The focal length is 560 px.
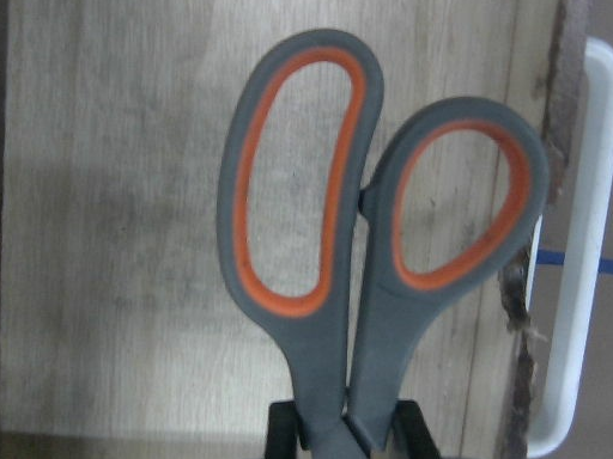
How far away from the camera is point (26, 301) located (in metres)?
0.236

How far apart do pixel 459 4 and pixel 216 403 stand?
0.669 ft

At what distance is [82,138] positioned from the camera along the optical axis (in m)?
0.228

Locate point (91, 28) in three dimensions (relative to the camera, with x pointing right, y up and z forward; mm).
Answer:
(-86, 81, 223)

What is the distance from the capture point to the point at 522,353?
0.188 meters

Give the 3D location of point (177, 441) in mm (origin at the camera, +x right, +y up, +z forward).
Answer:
(-58, -97, 251)

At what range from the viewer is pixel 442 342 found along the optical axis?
24.5 cm

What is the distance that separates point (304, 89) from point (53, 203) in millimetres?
116

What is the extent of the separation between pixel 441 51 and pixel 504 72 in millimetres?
40

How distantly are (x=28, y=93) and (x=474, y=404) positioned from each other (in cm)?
21.6

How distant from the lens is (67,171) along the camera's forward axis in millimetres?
230

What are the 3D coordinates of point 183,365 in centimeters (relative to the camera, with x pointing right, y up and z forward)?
(-5.5, -6.0, 24.6)

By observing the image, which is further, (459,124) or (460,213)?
(460,213)

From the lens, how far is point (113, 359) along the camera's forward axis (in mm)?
243

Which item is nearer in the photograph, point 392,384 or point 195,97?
point 392,384

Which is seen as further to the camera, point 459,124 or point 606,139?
point 606,139

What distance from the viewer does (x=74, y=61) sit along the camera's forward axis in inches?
8.83

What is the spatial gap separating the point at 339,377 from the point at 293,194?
11.3 centimetres

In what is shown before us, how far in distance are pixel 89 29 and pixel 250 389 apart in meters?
0.167

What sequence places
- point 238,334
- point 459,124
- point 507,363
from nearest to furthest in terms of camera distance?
point 459,124, point 507,363, point 238,334

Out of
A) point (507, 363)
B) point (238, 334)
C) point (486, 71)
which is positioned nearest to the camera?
point (507, 363)

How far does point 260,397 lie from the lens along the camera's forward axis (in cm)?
25.1

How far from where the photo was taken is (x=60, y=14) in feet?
0.728
